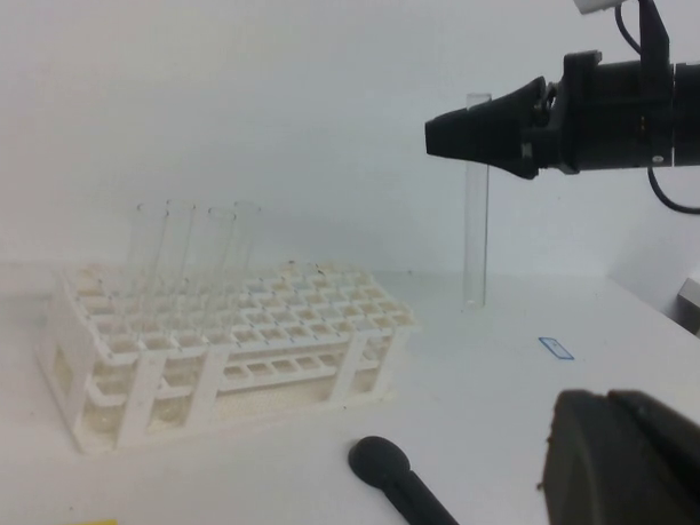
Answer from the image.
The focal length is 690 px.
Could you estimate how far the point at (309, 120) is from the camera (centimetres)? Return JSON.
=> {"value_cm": 64.0}
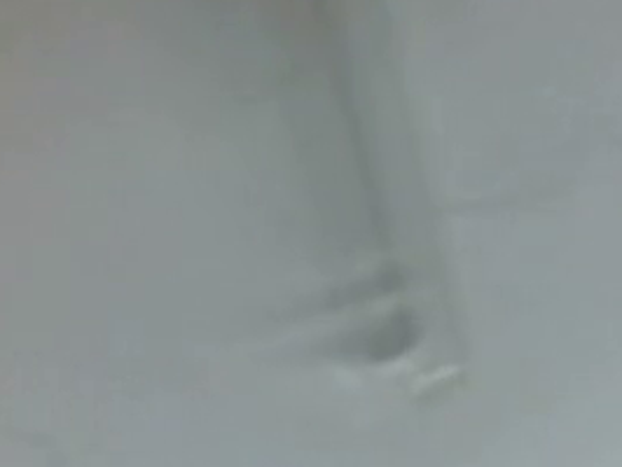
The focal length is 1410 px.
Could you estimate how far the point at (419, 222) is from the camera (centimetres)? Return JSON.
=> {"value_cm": 19.2}
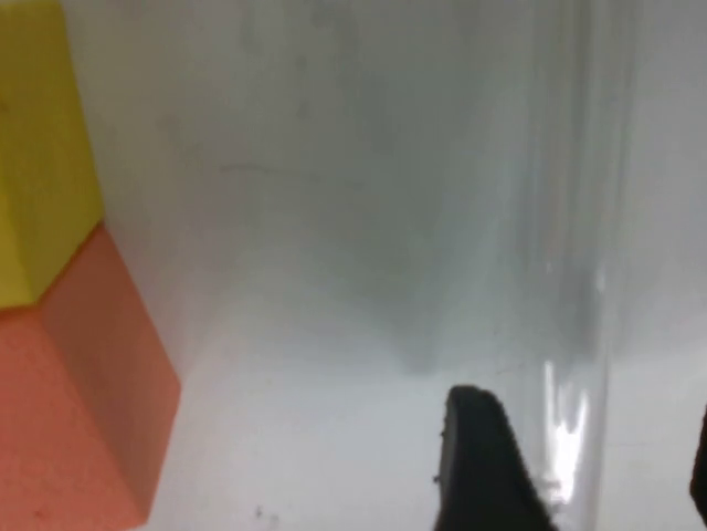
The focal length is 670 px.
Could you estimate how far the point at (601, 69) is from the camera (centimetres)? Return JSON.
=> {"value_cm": 11.1}
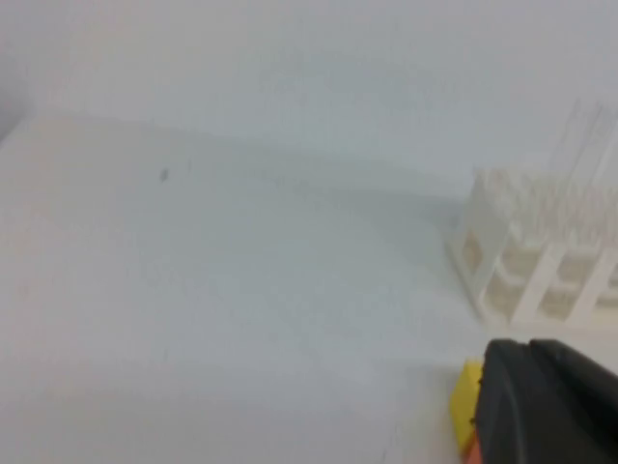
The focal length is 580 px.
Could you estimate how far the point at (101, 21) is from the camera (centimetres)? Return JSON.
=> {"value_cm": 54.6}
